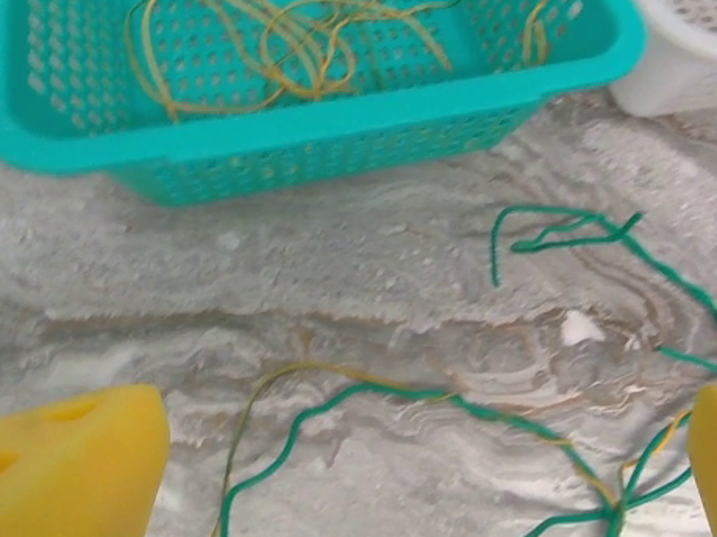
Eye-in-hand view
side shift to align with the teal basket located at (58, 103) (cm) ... 14.9 to the left
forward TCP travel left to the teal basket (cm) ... 16.6
